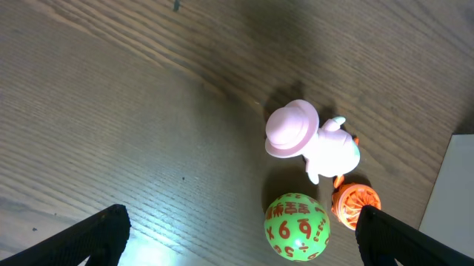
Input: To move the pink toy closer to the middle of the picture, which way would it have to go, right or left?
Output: Left
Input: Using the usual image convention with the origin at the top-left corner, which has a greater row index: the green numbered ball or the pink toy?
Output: The green numbered ball
